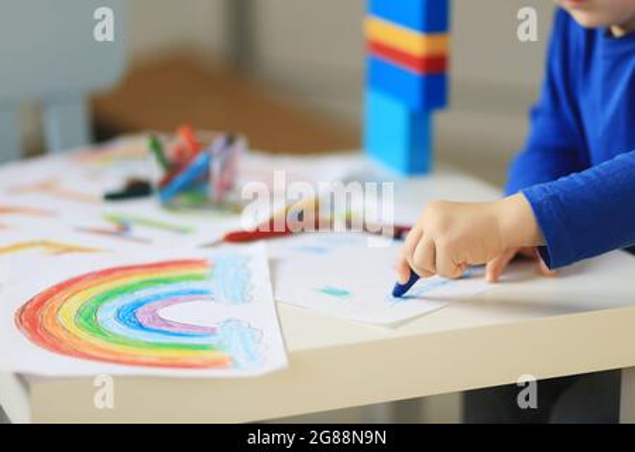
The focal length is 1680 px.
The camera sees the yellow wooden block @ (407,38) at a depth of 1.74 m.
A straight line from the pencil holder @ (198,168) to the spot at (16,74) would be 0.25 m long.
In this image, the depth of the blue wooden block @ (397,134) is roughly 1.76 m.
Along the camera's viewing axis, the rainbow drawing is 1.36 m out.
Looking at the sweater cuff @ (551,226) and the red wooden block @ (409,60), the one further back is the red wooden block.
